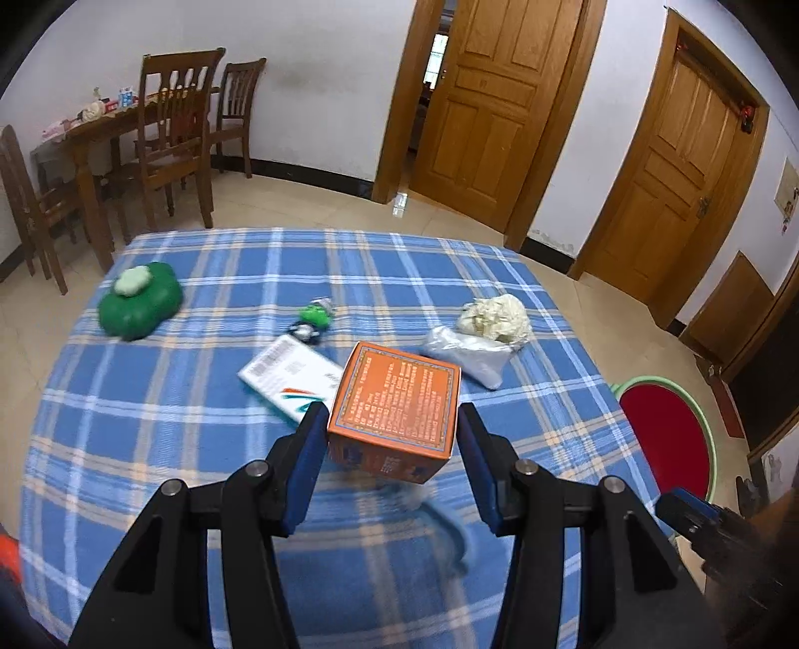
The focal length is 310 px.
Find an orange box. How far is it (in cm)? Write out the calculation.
Location: (395, 406)
Endpoints: (335, 399), (454, 429)
Apparent size = √((454 - 335)² + (429 - 399)²) = 123 px
Real size ≈ 4.7 cm
Depth = focal length × real size / apparent size = 310 × 4.7 / 123 = 11.8 cm
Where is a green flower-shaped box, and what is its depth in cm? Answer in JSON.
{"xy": [145, 296], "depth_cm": 20.2}
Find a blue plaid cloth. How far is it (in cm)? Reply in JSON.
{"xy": [370, 582], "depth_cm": 12.7}
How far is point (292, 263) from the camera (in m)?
0.310
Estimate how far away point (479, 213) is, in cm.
191.9
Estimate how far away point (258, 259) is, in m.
0.305
